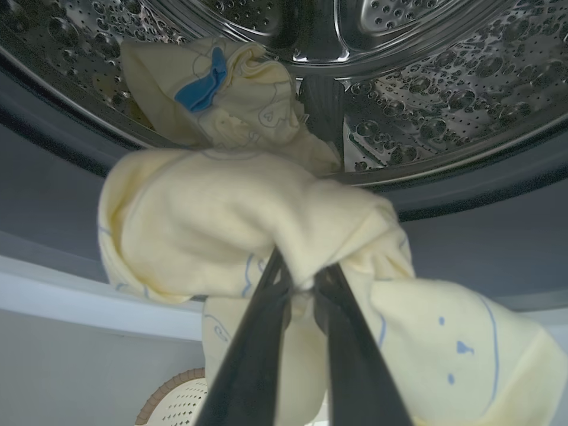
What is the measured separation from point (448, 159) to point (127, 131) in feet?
0.723

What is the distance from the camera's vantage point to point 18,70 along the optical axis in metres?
0.175

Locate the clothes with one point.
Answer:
[233, 219]

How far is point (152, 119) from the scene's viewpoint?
0.256m

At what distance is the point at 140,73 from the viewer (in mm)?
254

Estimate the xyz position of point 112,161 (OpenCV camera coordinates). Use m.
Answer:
(-0.113, -0.034, 0.197)

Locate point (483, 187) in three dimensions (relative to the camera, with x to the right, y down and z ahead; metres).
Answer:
(0.102, -0.013, 0.141)

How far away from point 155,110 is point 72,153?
9.5 cm

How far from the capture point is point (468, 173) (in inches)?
5.91

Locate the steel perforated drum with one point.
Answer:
(458, 77)

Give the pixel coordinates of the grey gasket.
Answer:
(517, 236)

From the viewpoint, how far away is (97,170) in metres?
0.186

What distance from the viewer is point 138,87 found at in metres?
0.254

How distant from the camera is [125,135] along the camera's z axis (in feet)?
0.701

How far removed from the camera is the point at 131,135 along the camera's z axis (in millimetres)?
217
